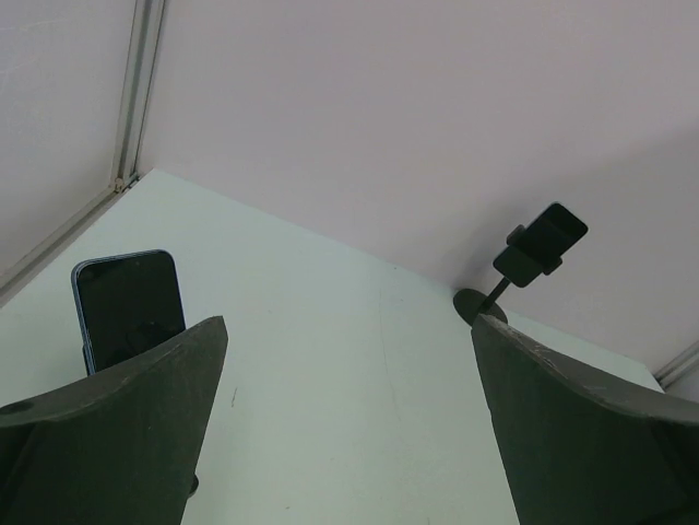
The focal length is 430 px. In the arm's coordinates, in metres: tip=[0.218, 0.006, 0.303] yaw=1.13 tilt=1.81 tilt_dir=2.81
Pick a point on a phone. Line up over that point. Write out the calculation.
Phone: at (127, 294)
Going straight down, the gripper lands: below the image
Error right in the image ≈ -0.110 m
Error up in the image ≈ 0.127 m
Image right, in the arm's axes = (cos(yaw), sin(yaw)) = (cos(1.13), sin(1.13)) = (0.427, 0.904)
Image up, in the arm's axes = (-sin(yaw), cos(yaw)) = (-0.904, 0.427)
Move = error right × image right + error up × image up = -0.110 × (0.427, 0.904) + 0.127 × (-0.904, 0.427) = (-0.162, -0.045) m
Goal = tip + move = (0.218, 0.006) + (-0.162, -0.045) = (0.056, -0.039) m
Length of the move = √((-0.162)² + (-0.045)²) = 0.168 m
Already lined up (within 0.02 m)? 0.168 ≥ 0.02, so no
